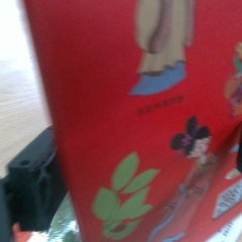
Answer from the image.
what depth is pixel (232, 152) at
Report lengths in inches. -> 4.1
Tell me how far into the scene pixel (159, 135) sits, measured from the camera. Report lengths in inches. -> 2.9
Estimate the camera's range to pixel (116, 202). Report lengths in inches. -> 3.0
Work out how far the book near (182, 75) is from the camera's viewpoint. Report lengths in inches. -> 2.7
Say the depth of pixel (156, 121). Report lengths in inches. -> 2.8
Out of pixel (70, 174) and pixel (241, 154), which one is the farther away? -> pixel (241, 154)
